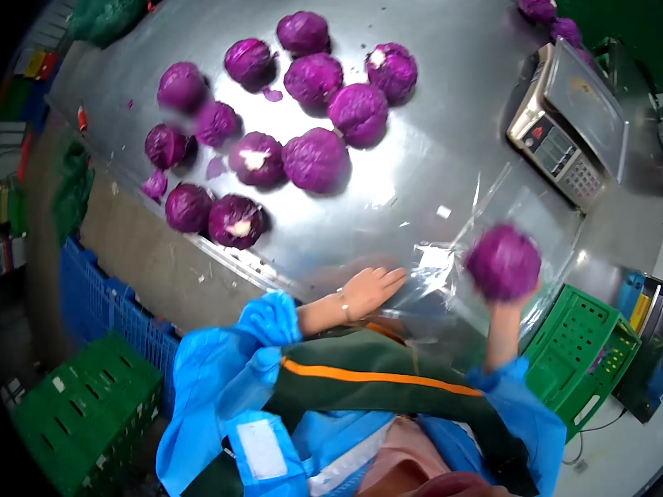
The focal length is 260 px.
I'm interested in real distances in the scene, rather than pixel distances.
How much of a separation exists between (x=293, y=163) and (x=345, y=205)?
155 mm

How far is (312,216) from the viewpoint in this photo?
1.684 feet

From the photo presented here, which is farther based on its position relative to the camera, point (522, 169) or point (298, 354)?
point (522, 169)

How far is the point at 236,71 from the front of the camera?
0.38 metres

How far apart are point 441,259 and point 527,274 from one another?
267 millimetres

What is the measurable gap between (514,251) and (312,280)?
391mm

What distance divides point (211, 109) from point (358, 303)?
1.484ft

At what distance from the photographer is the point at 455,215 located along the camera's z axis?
0.48 meters

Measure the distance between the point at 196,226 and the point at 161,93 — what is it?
30.8 cm

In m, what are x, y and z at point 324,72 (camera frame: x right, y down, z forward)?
(-0.020, -0.295, 0.354)

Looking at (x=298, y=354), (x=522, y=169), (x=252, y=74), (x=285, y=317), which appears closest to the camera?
(x=298, y=354)

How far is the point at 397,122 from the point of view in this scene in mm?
458

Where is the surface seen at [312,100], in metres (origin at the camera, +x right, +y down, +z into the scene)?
(-0.039, -0.254, 0.387)

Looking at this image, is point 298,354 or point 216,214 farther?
point 216,214

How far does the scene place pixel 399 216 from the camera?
19.63 inches

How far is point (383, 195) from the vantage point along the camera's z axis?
1.604 feet

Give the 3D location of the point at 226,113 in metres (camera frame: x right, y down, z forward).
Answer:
(-0.210, -0.255, 0.413)

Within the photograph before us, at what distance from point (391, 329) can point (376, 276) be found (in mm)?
163

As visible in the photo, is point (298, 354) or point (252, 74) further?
point (252, 74)

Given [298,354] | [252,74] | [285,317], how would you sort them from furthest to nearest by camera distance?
[252,74] > [285,317] > [298,354]

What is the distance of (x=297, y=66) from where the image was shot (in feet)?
1.17

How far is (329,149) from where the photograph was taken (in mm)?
379

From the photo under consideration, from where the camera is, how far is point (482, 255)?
269mm
